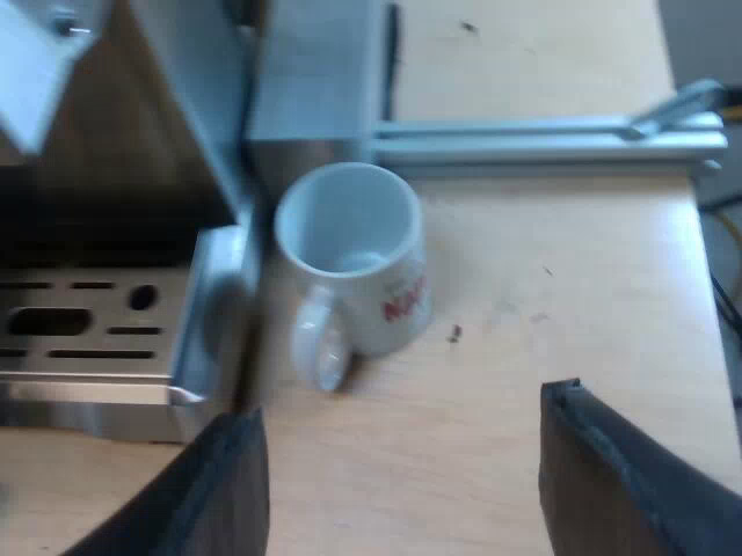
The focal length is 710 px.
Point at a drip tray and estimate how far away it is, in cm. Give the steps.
Position in the image: (122, 333)
Endpoints: (125, 241), (125, 438)
Span in the image = 438 − 241 = 197 px
Physical span ≈ 12.5 cm
Distance = focal length × physical span / span in the image = 710 × 12.5 / 197 = 45.1 cm
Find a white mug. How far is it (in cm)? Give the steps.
Position in the image: (349, 220)
Endpoints: (340, 163), (365, 355)
Span in the image = √((365 − 340)² + (355 − 163)²) = 194 px
Physical span ≈ 12.2 cm
Distance = focal length × physical span / span in the image = 710 × 12.2 / 194 = 44.6 cm
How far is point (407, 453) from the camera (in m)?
0.424
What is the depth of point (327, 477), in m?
0.422
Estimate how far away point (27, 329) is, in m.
0.437
